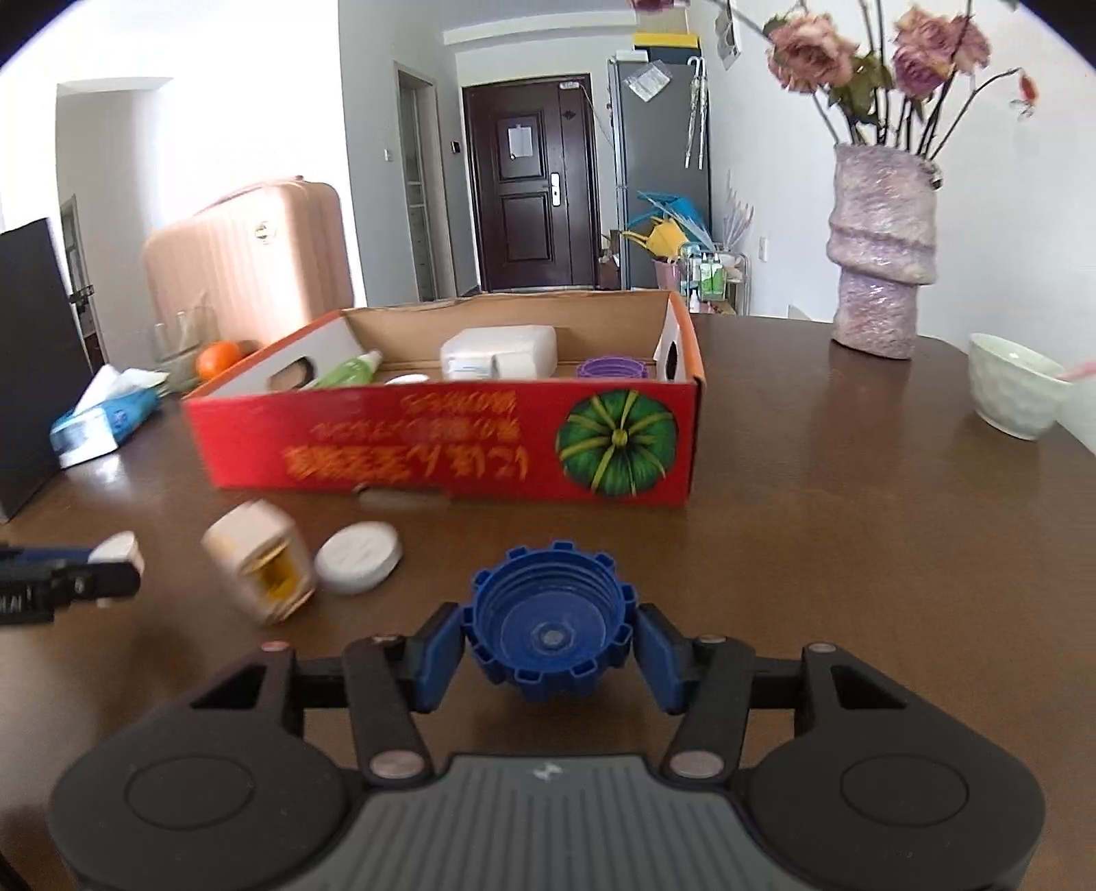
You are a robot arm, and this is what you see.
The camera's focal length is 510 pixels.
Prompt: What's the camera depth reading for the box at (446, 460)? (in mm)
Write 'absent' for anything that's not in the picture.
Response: About 264 mm from the camera.

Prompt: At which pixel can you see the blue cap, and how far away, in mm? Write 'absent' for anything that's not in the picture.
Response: (549, 617), 137 mm

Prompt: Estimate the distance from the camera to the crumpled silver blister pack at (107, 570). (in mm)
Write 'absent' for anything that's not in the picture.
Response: absent

